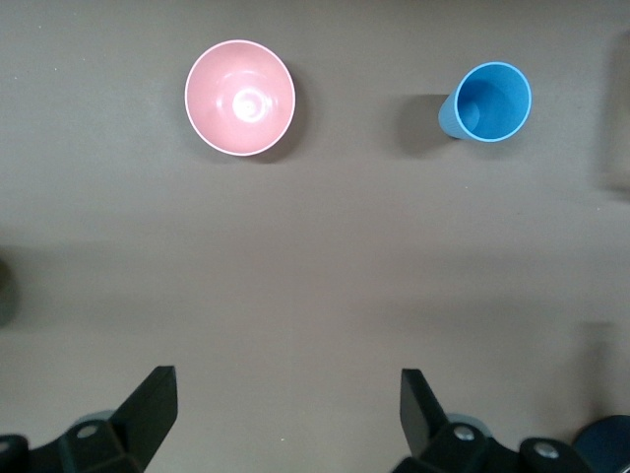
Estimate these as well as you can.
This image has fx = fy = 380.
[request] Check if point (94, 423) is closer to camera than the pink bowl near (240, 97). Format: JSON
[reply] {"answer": true}
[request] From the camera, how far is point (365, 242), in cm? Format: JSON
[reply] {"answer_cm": 54.6}
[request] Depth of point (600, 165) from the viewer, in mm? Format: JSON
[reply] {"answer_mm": 521}
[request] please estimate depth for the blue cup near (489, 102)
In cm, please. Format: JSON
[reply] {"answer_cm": 48.2}
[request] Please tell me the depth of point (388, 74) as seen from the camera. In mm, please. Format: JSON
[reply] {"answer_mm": 509}
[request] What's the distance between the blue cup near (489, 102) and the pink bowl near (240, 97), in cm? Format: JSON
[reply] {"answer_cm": 32.4}
